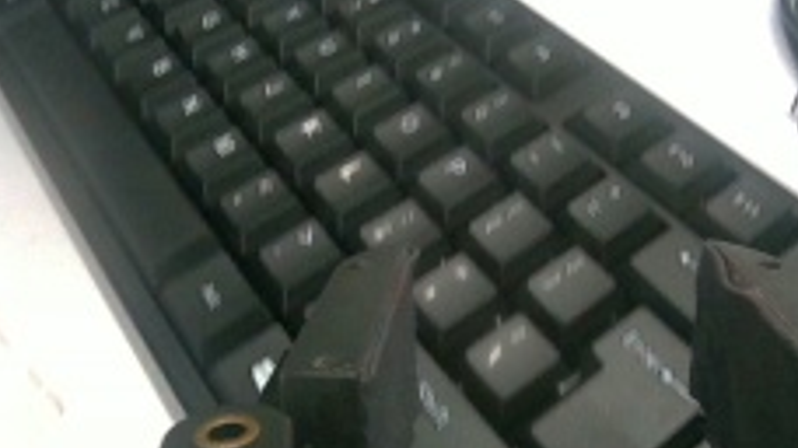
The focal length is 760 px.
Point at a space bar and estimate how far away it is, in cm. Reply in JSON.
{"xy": [148, 208], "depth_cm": 17.2}
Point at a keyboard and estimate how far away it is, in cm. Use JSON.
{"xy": [295, 99], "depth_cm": 18.8}
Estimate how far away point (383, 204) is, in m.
0.168
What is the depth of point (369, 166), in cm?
17.3
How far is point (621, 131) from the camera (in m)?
0.173
